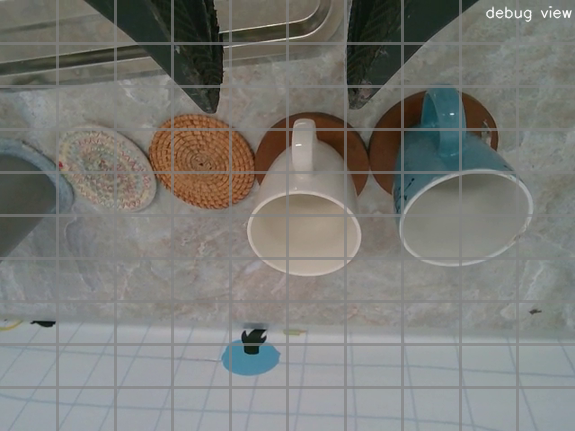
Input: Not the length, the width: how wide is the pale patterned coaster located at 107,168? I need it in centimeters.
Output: 10.6 cm.
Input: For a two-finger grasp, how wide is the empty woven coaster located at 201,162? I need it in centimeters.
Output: 10.7 cm.
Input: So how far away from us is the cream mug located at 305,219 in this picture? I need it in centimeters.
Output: 31.0 cm.
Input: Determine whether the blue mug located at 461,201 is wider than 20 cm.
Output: No.
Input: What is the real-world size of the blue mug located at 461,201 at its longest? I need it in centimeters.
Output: 11.5 cm.
